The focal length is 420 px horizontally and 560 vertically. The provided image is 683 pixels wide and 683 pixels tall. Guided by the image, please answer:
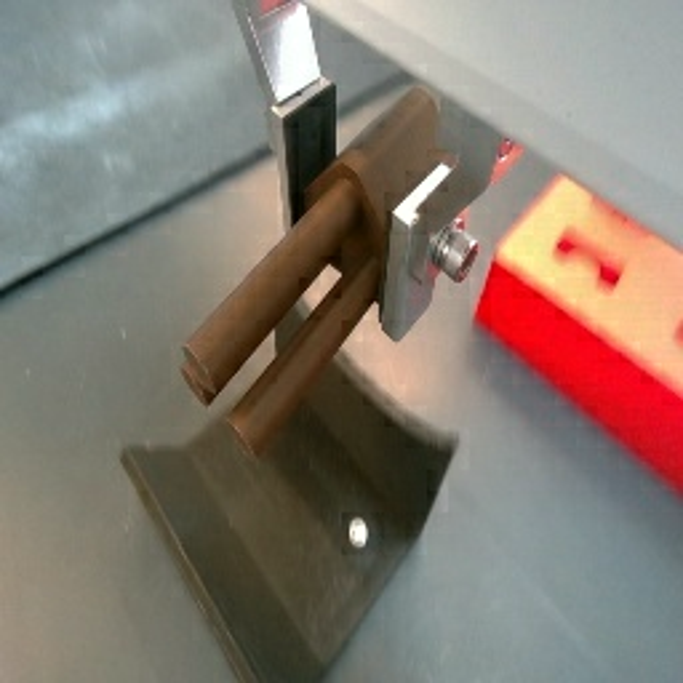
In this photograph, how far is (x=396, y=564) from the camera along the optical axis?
0.705 ft

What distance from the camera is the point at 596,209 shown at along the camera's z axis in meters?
0.31

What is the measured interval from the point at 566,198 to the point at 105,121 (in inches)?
14.37

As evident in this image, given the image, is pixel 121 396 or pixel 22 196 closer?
pixel 121 396

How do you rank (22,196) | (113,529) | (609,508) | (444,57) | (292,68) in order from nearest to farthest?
(444,57)
(292,68)
(113,529)
(609,508)
(22,196)

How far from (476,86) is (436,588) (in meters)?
0.20

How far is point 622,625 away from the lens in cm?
21.2

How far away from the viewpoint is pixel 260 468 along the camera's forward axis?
9.35 inches

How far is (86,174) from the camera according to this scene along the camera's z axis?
0.32 meters

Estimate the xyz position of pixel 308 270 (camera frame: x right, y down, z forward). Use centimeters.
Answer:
(-0.8, -1.6, 12.5)

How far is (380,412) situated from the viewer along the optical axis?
20.3 cm

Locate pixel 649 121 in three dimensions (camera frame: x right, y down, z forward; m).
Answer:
(0.043, -0.023, 0.056)

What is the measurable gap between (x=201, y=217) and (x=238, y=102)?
0.326ft

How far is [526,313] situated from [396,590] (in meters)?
0.16

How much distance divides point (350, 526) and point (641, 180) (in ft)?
0.61

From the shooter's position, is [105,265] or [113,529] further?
[105,265]

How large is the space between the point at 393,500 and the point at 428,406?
6.4 centimetres

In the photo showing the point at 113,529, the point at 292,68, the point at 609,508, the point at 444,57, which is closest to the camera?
the point at 444,57

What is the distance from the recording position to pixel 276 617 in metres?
0.19

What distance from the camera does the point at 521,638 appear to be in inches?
8.14

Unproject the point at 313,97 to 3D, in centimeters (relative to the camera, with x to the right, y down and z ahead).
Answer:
(-0.7, -6.1, 13.7)

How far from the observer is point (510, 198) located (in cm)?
39.5

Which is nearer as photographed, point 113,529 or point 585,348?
point 113,529
